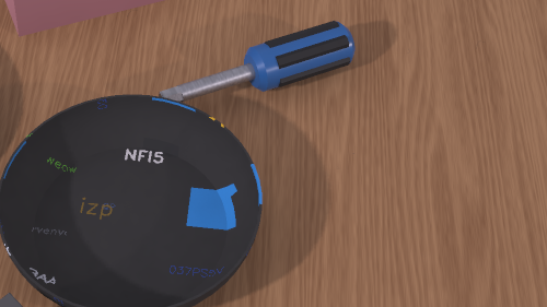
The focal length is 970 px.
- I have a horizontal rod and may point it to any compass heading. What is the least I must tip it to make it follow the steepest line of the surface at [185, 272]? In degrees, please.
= 0
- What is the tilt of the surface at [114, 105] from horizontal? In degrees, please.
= 78
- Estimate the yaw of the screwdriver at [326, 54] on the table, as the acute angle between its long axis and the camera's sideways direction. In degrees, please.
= 27
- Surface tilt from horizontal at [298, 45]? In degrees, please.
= 6
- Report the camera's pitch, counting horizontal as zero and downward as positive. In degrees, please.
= 52
